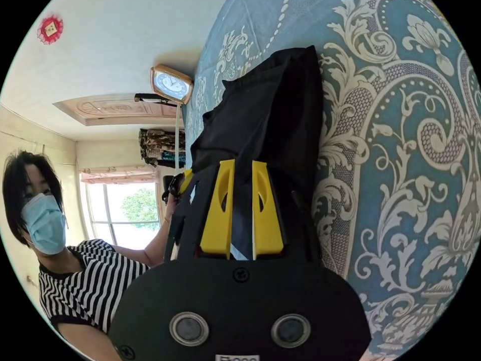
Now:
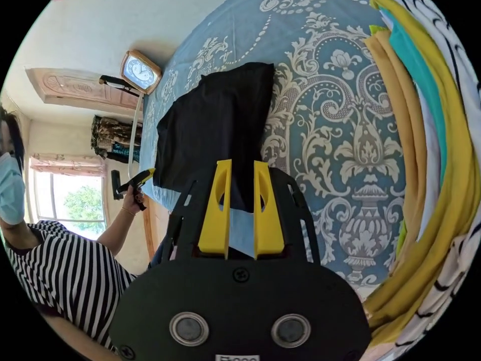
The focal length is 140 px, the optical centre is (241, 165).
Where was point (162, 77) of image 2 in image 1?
[194, 86]
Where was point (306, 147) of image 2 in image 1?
[387, 212]
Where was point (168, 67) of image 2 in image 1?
[196, 74]
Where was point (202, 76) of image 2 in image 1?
[224, 82]
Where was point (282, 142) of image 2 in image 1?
[346, 193]
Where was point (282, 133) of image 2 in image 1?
[347, 177]
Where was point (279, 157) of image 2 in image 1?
[340, 218]
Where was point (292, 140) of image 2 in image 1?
[365, 194]
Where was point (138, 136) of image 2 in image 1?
[183, 143]
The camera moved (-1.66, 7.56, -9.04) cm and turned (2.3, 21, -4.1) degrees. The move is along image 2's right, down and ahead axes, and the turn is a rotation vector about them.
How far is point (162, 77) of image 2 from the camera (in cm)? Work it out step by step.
Match in image 1: (194, 86)
Lens distortion: too large to triangulate
Depth: about 85.2 cm
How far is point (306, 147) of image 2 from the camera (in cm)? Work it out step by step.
Match in image 1: (387, 212)
Lens distortion: too large to triangulate
Depth: about 19.5 cm
